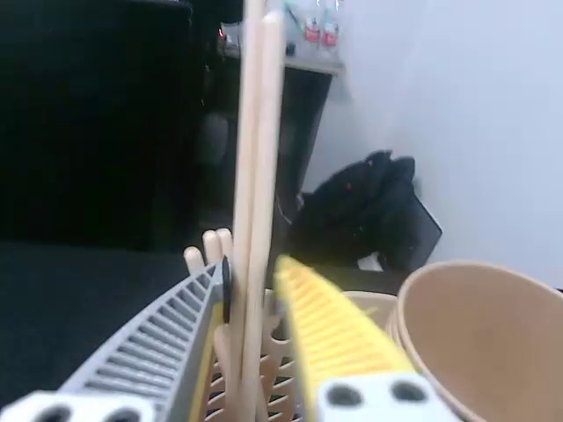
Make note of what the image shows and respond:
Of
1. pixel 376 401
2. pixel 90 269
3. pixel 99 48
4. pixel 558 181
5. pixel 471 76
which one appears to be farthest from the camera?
pixel 471 76

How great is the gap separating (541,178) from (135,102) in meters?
0.72

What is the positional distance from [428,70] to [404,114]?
13.3cm

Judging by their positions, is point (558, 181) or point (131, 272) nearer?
point (131, 272)

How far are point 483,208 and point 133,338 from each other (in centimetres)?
90.6

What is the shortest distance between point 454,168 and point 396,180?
0.15 metres

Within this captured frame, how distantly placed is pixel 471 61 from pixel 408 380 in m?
0.99

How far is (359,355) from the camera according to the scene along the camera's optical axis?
0.09 metres

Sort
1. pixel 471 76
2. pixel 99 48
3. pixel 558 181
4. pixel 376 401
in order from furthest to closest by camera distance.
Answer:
pixel 471 76 → pixel 558 181 → pixel 99 48 → pixel 376 401

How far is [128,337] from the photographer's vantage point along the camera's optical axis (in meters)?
0.09

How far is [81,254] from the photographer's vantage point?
390mm

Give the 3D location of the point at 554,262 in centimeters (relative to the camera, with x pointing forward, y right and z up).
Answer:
(70.0, 49.6, -10.0)

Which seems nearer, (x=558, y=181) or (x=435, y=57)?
(x=558, y=181)

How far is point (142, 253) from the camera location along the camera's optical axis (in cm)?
40.6

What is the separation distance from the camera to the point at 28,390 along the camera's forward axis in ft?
0.89

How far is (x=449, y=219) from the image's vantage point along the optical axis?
0.94 meters

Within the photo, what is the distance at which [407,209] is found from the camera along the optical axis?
3.401 feet

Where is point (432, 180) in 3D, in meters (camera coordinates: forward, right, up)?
(1.004, 0.403, 0.062)

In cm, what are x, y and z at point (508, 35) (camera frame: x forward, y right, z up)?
(80.8, 47.8, 34.3)

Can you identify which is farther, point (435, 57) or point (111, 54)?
point (435, 57)

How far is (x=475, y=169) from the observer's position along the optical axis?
0.88m

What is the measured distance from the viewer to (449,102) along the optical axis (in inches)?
37.96

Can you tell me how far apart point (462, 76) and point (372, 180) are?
1.046ft
